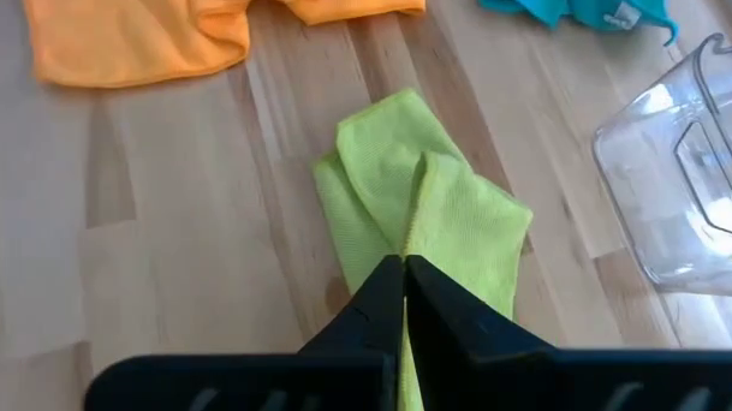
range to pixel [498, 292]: 27.0 cm
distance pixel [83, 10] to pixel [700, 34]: 54.9 cm
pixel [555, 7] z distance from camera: 34.7 cm
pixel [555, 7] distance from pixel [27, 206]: 44.0 cm
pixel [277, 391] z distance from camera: 3.6 cm
